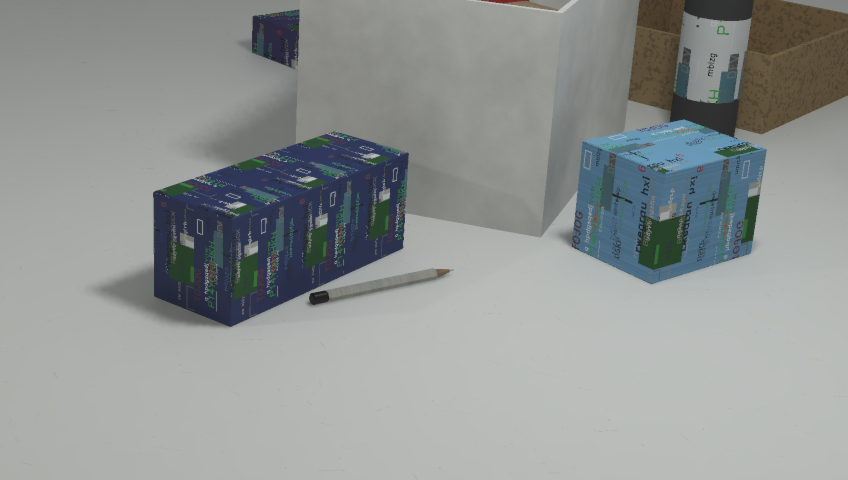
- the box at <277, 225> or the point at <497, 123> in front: box at <277, 225>
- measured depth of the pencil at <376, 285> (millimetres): 985
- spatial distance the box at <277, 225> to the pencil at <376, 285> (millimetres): 88
